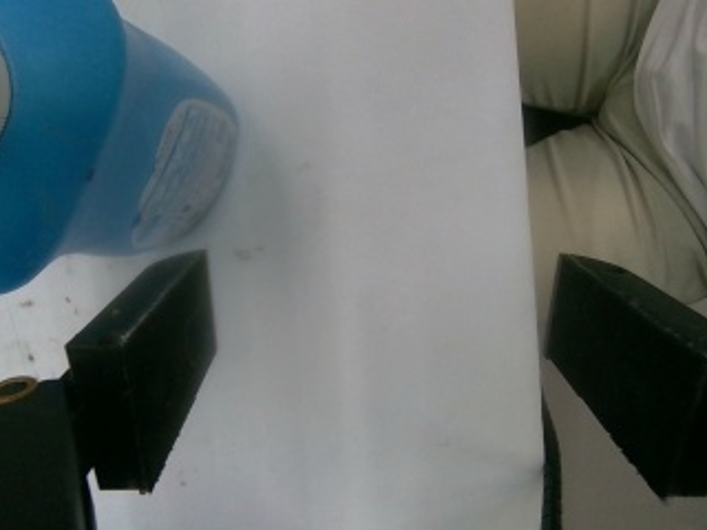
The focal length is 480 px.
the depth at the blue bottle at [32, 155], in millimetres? 94
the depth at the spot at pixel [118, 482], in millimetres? 72
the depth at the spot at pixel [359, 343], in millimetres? 280
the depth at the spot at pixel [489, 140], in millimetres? 268
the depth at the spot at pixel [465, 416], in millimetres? 291
